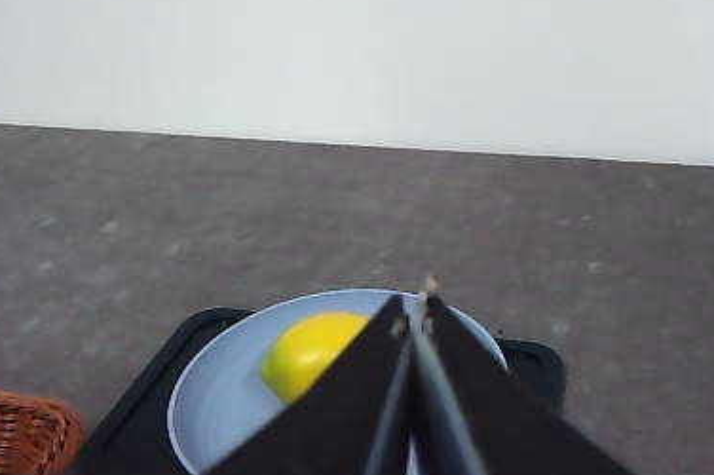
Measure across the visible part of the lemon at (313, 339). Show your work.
Physical size ≈ 5.5 cm
Edge pixels: (272, 386), (338, 312)
Apparent size = √((338 − 272)² + (386 − 312)²) = 99 px
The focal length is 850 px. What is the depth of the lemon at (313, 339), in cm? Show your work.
Distance = focal length × physical size ÷ apparent size = 850 × 5.5 ÷ 99 = 47.2 cm
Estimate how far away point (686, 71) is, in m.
0.768
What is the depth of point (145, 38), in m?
0.896
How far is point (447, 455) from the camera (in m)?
0.098
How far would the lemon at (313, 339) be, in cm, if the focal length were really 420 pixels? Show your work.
Distance = focal length × physical size ÷ apparent size = 420 × 5.5 ÷ 99 = 23.3 cm
